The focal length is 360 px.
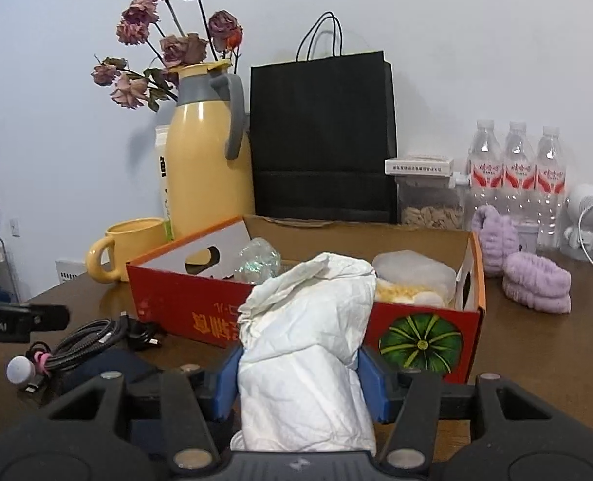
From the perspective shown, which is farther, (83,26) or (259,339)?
(83,26)

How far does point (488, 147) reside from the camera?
1.827 feet

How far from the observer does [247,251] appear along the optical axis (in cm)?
44.4

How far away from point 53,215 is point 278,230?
107.5 cm

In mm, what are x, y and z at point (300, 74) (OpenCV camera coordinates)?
(6, -288, 581)

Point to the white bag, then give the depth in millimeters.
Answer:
(310, 354), 107 millimeters

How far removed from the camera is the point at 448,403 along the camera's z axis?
81 mm

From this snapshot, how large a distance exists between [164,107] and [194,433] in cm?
89.9

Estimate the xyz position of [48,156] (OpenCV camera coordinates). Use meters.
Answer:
(-0.892, -0.322, 1.063)

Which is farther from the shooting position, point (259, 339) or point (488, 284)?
point (488, 284)

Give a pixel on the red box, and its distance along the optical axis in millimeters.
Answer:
(195,309), 309 millimeters

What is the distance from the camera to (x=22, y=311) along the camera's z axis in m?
0.160

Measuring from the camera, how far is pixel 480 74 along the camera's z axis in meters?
0.547

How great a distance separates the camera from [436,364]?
8.95 inches

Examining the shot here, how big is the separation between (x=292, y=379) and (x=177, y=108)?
1.705 feet

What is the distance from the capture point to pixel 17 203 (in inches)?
48.56

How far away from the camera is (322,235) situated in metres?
0.487

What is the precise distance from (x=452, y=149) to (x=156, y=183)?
70.9 centimetres
